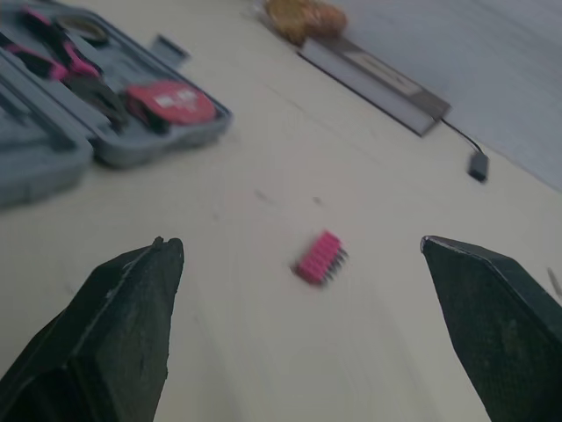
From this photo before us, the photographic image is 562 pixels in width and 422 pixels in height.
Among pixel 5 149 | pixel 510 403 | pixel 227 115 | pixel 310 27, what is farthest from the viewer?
pixel 310 27

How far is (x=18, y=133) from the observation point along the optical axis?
0.194 m

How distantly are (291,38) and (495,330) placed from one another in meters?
0.666

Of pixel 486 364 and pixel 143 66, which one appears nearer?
pixel 486 364

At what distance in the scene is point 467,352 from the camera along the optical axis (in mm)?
76

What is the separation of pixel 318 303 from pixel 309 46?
517 millimetres

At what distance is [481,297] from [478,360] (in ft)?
0.045

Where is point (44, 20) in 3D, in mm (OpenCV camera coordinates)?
(-199, -158, 283)

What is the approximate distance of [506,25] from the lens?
59.5cm

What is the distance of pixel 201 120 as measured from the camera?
26.2 centimetres

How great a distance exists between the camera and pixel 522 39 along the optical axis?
590 mm

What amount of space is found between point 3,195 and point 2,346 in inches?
3.16

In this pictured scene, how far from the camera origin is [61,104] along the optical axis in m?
0.218

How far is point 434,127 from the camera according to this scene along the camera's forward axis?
61.3 cm

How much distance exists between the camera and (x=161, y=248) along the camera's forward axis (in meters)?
0.085

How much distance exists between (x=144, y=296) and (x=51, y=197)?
15.5 centimetres

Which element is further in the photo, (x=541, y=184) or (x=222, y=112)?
(x=541, y=184)

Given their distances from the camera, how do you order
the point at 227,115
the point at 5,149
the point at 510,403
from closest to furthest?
the point at 510,403 < the point at 5,149 < the point at 227,115

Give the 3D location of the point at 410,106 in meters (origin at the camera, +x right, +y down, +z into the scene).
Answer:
(0.201, -0.162, 0.537)

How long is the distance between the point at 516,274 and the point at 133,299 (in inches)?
2.92

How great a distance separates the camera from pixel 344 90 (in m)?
0.561

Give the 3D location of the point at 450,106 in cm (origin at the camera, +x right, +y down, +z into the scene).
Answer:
(30.7, -18.8, 62.1)

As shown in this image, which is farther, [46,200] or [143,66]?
[143,66]
